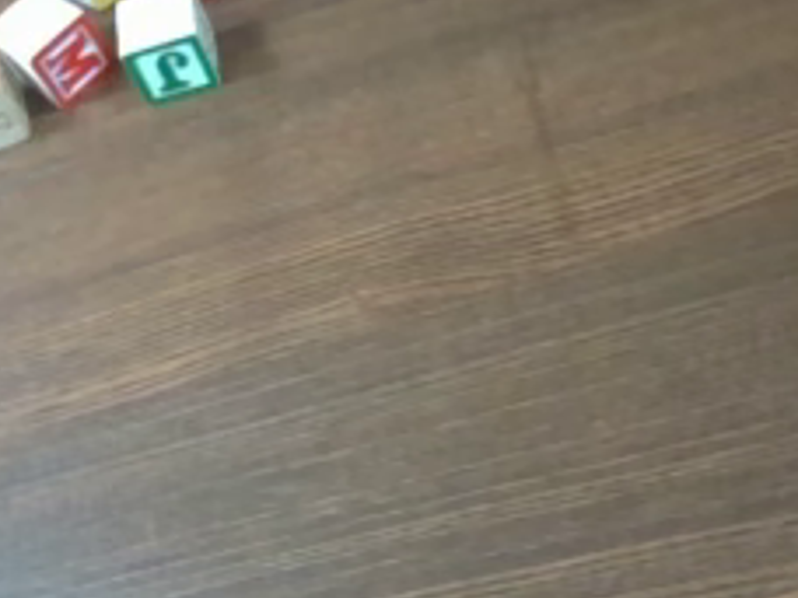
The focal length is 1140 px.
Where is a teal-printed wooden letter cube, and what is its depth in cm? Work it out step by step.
Pixel: (162, 26)
Opposite edges: (125, 57), (211, 29)
Span in pixels = √((211 − 125)² + (57 − 29)²) = 90 px
Real span ≈ 3.4 cm
Distance from the camera = focal length × real span ÷ span in pixels = 1140 × 3.4 ÷ 90 = 43.1 cm
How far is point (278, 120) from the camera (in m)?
0.424
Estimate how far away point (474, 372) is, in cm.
35.1
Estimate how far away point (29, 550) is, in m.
0.350
